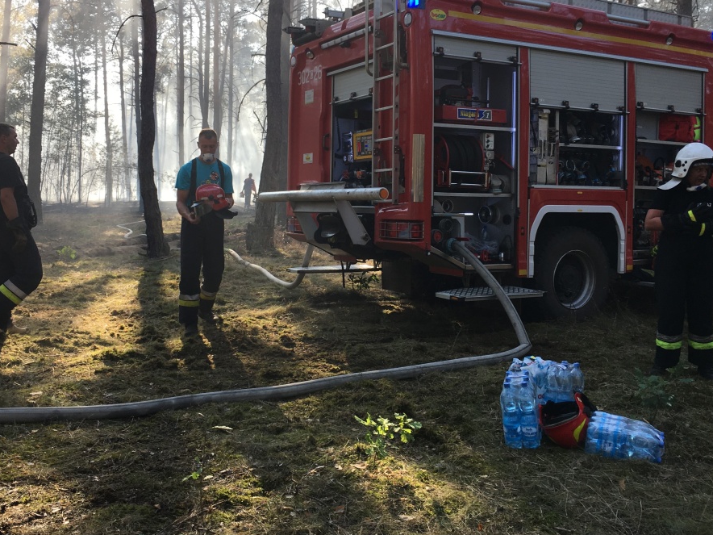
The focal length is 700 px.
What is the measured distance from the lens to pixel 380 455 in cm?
346

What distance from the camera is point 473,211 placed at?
22.8 feet

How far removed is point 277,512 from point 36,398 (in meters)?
2.29

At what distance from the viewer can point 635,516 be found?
2923mm

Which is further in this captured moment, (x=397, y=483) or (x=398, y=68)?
(x=398, y=68)

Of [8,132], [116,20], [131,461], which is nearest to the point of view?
[131,461]

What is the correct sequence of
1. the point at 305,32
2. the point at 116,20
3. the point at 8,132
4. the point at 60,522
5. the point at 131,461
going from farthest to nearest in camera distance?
the point at 116,20
the point at 305,32
the point at 8,132
the point at 131,461
the point at 60,522

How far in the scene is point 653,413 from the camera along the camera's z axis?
4193 millimetres

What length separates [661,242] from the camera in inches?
204

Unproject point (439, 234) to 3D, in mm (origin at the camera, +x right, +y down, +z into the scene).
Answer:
(745, -298, 6326)

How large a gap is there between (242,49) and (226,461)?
5823cm

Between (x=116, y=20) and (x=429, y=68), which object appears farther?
(x=116, y=20)

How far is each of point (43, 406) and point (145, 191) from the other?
7.99 m

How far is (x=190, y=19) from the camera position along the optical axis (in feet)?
151

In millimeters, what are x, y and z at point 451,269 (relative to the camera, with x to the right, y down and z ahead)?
(896, 23, 6640)

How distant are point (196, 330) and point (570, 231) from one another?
3.85 m

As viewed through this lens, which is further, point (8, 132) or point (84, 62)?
point (84, 62)

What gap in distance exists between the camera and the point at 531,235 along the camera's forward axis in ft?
22.2

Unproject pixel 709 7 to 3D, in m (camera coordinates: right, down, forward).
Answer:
(24.05, -17.70, 47.77)

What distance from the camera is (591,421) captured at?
147 inches

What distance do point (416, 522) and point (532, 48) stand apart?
5224 mm

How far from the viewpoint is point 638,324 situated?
720cm

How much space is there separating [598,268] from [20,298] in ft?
18.3
